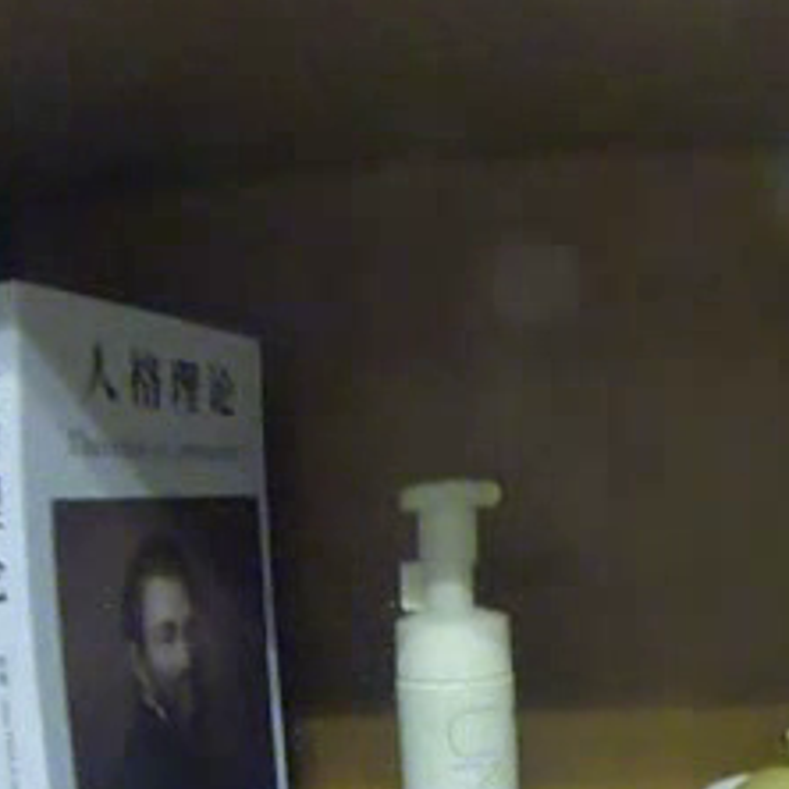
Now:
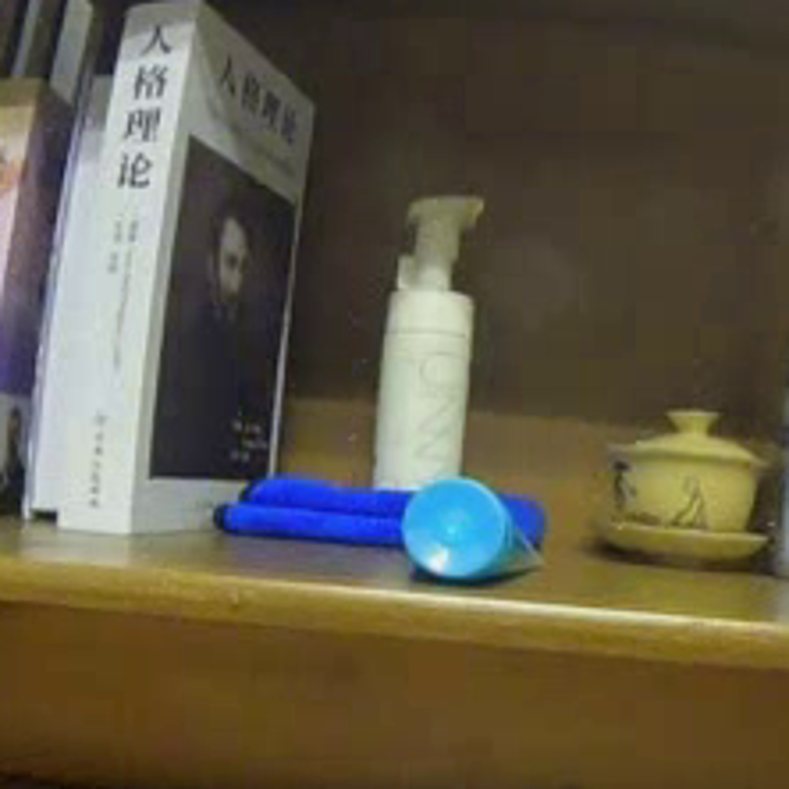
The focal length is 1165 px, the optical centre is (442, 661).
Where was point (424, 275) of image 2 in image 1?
[437, 594]
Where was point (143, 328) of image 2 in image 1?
out of view
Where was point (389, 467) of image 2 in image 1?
out of view
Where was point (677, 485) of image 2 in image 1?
out of view
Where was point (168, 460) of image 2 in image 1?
out of view
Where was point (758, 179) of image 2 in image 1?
out of view
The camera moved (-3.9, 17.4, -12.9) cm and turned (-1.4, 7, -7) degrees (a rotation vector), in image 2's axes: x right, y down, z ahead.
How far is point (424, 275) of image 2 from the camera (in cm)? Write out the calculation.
Same point in image 1: (437, 594)
Lens distortion: too large to triangulate
Depth ≈ 54.1 cm
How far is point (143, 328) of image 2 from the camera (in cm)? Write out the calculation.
Same point in image 1: out of view, so can't triangulate
Depth ≈ 43.8 cm
